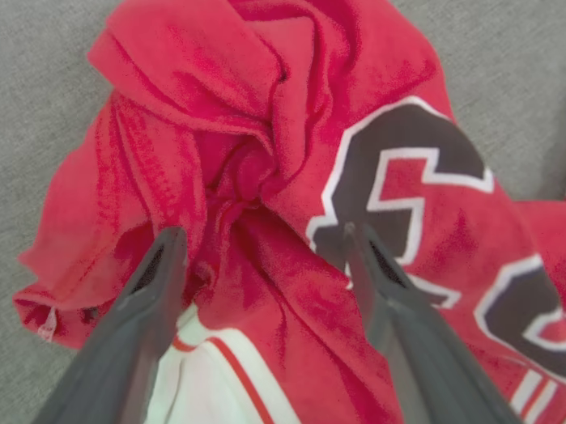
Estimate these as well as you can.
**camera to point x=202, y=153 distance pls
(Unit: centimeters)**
~13 cm

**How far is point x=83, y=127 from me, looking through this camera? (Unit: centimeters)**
~17 cm

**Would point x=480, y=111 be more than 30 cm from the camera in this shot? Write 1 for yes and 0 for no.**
0

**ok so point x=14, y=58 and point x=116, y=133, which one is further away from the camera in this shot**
point x=14, y=58

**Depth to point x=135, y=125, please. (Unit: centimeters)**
~11 cm

